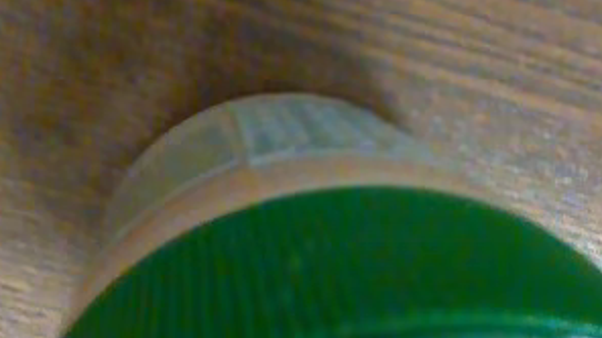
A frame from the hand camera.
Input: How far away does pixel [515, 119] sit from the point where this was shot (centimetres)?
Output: 12.6 centimetres
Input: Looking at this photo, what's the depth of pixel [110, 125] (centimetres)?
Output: 11.6 centimetres
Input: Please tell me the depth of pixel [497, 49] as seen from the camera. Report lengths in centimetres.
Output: 12.2 centimetres
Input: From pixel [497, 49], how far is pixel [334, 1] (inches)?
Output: 1.2 inches
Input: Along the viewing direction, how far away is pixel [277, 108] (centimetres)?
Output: 10.7 centimetres
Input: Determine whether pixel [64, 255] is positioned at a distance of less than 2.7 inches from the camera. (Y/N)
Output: N
